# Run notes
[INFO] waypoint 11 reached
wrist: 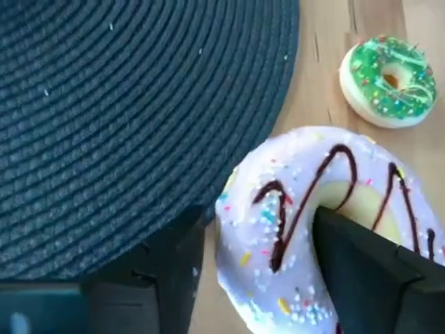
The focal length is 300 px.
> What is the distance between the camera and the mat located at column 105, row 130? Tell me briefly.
Estimated at 11.8 cm.
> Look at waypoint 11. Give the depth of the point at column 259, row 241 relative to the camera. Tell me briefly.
Approximately 8.5 cm.
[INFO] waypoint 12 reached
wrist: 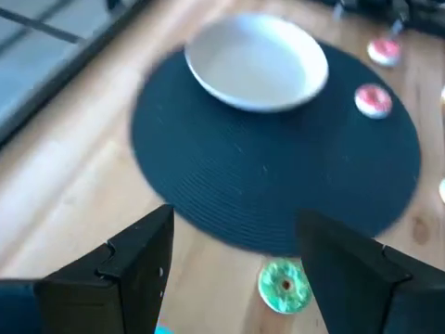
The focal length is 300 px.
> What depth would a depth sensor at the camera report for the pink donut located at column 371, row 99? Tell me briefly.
It's roughly 42.2 cm from the lens.
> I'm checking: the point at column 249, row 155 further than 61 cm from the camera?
No.
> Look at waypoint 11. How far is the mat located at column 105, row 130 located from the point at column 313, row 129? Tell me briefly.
Straight line: 7.9 cm.
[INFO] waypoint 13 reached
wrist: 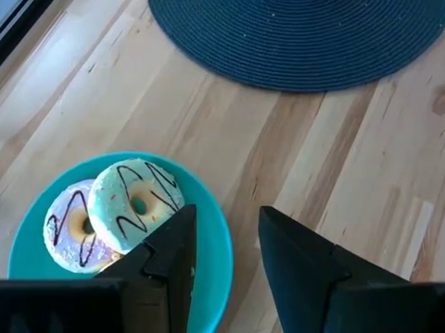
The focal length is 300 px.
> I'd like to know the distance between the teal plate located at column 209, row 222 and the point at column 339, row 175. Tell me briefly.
That's roughly 13.6 cm.
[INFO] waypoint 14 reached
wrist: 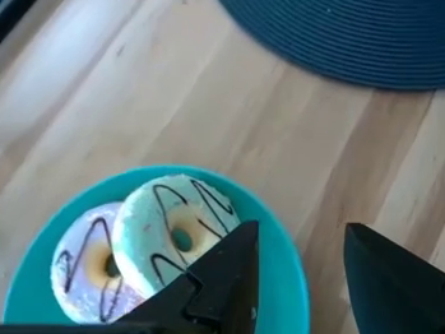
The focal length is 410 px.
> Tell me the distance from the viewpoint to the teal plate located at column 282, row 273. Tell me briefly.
The depth is 26.8 cm.
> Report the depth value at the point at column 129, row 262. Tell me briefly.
I'd say 23.9 cm.
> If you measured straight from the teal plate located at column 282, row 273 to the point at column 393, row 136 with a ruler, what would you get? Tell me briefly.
13.3 cm or so.
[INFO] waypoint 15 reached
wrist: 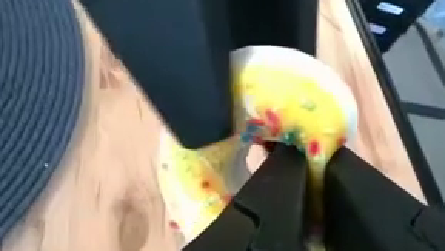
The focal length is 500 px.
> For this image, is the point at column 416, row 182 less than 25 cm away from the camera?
No.
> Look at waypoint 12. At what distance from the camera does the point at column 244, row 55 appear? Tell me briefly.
I'd say 46.5 cm.
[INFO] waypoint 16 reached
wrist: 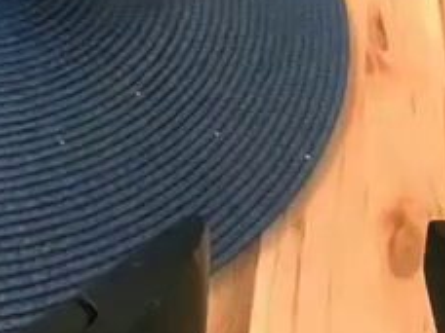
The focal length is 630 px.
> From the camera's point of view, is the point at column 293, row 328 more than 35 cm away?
No.
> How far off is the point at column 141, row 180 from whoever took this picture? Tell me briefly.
Approximately 26.7 cm.
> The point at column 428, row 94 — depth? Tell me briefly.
That's 32.9 cm.
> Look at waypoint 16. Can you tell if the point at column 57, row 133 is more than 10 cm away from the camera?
Yes.
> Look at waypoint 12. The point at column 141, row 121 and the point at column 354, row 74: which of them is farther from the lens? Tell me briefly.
The point at column 354, row 74 is deeper.
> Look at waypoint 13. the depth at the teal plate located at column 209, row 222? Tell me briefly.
I'd estimate 27.4 cm.
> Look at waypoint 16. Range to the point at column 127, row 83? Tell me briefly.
Depth: 29.1 cm.
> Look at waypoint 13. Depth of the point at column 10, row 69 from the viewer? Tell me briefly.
Somewhere near 34.5 cm.
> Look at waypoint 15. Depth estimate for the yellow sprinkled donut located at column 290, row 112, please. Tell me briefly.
Approximately 10.1 cm.
